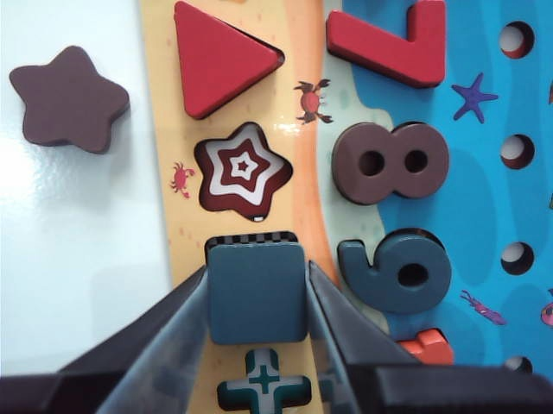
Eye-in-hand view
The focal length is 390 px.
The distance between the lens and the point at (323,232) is 5.3 in.
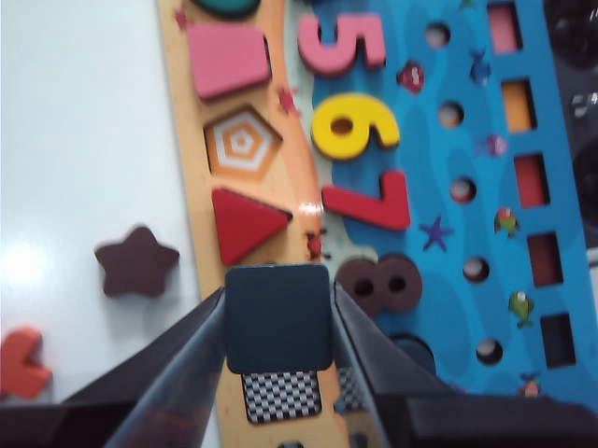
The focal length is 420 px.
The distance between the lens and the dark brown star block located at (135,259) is 6.8 in.
